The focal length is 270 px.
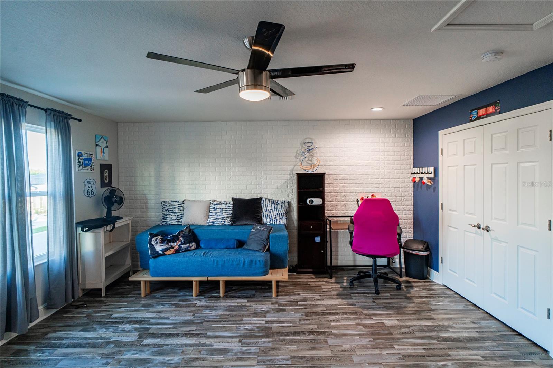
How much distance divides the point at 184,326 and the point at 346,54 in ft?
9.83

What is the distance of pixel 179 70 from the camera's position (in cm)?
240

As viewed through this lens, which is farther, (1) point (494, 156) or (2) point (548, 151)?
(1) point (494, 156)

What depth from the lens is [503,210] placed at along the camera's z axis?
284 centimetres

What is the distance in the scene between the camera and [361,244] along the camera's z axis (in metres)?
3.60

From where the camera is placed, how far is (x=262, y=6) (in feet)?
4.86

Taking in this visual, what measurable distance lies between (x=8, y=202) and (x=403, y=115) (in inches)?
200

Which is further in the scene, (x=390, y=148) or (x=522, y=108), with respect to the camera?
(x=390, y=148)

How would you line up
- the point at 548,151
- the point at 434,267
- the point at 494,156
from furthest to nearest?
the point at 434,267
the point at 494,156
the point at 548,151

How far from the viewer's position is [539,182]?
2.45 metres

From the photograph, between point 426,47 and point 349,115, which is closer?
point 426,47

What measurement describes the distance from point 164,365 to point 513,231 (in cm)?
348

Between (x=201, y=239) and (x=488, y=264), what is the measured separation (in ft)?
12.1

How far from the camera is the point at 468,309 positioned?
313cm

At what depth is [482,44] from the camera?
196 cm

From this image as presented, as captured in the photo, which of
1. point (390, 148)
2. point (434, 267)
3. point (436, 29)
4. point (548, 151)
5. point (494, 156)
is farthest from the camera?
point (390, 148)

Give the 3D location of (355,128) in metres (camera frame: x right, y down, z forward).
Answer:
(1.37, -0.96, 4.74)

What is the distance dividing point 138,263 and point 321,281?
318 cm

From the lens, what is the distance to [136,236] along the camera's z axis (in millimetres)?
4082

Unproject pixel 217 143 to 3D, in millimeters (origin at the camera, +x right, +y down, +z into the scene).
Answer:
(-1025, -711, 4777)

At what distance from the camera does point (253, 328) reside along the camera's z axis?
2.80 metres

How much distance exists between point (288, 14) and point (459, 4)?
92 cm

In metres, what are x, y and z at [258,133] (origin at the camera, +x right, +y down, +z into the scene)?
(-0.32, -0.88, 4.77)
